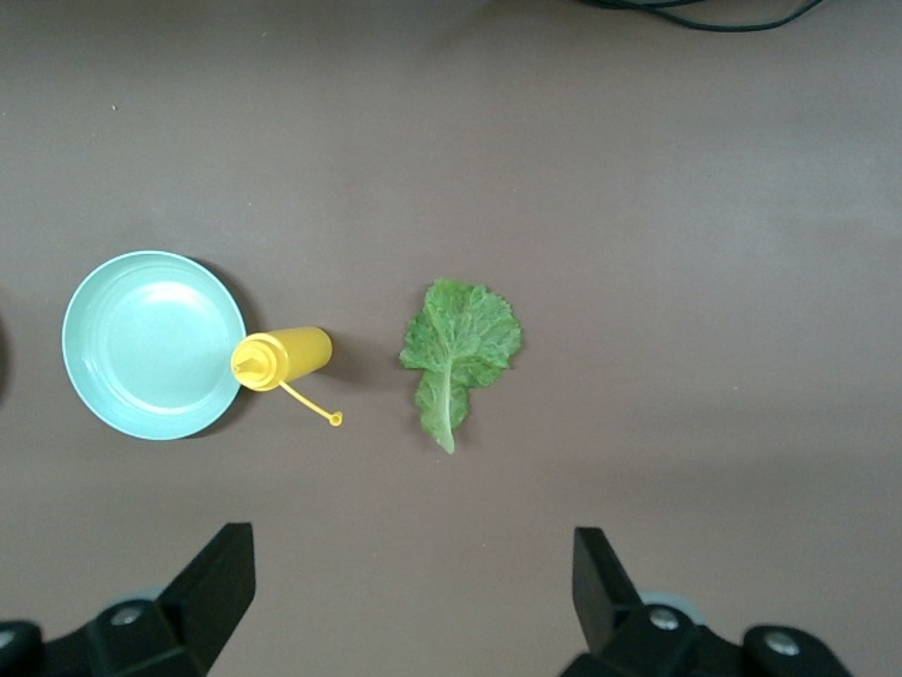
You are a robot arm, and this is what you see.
Q: If I tell you to grab whichever is farther right in the image, which do you take, the yellow squeeze bottle at (268, 358) or the leaf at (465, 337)?
A. the yellow squeeze bottle
B. the leaf
A: B.
Q: If I want a cropped picture showing the leaf without the yellow squeeze bottle at (268, 358), should I cut from the left or right side?
A. right
B. left
A: B.
